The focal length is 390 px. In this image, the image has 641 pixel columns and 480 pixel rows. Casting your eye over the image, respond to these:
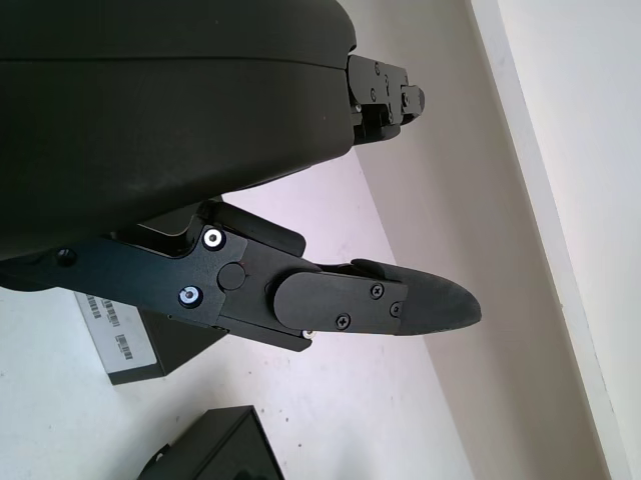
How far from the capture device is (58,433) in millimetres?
154

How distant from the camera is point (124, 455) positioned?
17.5 cm

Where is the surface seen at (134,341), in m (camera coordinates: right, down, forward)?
(-0.080, 0.045, 0.168)

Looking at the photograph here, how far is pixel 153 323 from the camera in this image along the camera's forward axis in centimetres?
16.9

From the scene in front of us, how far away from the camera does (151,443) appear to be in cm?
18.7

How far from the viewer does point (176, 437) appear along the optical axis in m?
0.200

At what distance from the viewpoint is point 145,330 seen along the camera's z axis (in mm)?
167

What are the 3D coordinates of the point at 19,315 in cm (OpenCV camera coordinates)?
(-11.7, 3.1, 15.2)

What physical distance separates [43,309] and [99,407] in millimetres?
49

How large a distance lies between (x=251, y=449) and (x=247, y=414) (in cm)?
1.7

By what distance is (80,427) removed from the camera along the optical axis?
16.1 centimetres

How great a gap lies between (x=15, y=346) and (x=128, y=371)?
0.140 ft

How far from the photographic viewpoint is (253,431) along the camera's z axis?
0.197m

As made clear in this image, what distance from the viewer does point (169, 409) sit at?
0.201 metres

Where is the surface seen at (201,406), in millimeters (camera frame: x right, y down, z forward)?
(-67, 96, 221)
